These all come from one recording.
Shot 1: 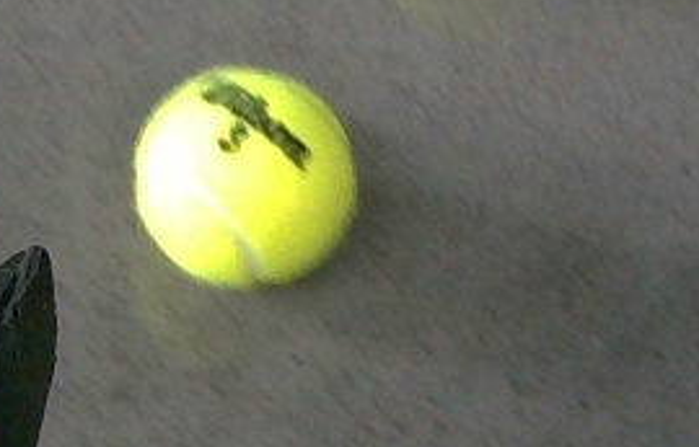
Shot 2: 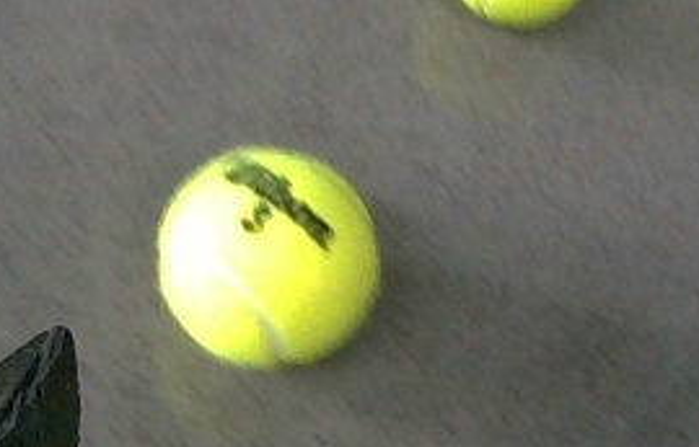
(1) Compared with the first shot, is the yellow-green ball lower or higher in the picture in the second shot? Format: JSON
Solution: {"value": "lower"}
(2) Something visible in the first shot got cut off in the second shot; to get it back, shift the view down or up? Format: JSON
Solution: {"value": "down"}
